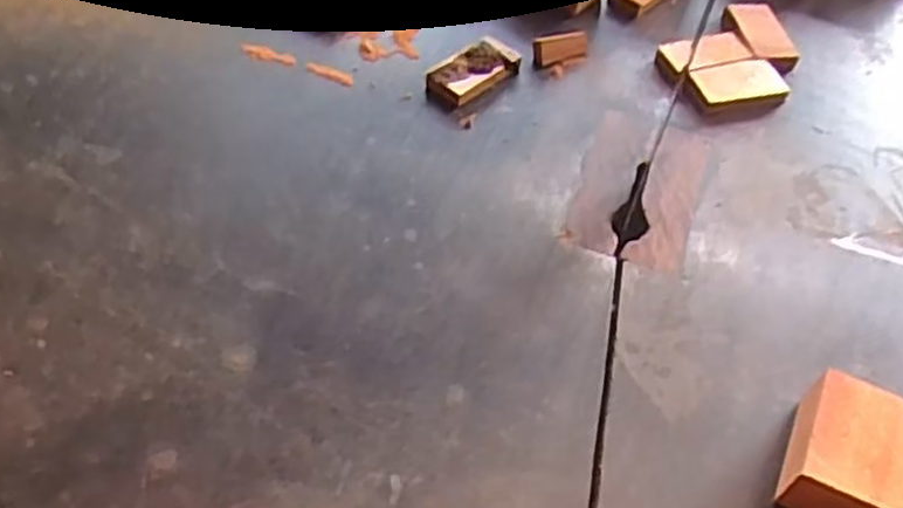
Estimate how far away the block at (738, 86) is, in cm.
48.9
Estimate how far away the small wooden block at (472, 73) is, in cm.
48.1
